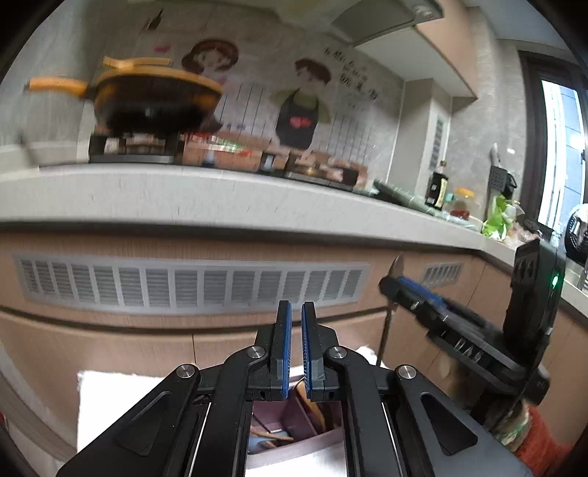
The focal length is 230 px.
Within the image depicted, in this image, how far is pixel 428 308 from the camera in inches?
5.54

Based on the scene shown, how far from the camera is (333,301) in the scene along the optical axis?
1.230 ft

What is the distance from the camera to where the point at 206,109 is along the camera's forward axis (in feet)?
1.233

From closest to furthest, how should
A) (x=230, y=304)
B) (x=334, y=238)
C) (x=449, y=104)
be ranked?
(x=230, y=304) → (x=334, y=238) → (x=449, y=104)

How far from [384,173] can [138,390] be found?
3.998 feet

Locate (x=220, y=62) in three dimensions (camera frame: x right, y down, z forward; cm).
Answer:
(-25.9, -65.1, 55.8)

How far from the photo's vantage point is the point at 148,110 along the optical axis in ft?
0.957

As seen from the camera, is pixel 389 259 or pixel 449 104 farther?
pixel 449 104

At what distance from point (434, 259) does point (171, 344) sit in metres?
0.580

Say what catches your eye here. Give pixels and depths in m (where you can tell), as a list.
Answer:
- grey vent grille (184, 286): 0.256 m
- white cloth (110, 400)
- yellow-handled pan (147, 99): 0.268 m

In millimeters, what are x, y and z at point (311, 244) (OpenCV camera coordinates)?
(22, -4, 311)

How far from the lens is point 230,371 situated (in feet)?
0.220

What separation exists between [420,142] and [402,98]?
11.57 inches

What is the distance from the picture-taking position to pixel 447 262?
0.532 m

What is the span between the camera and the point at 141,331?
0.262 meters

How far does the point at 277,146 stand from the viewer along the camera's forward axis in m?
0.784

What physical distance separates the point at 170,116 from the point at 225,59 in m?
0.470

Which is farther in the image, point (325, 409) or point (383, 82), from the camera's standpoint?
point (383, 82)
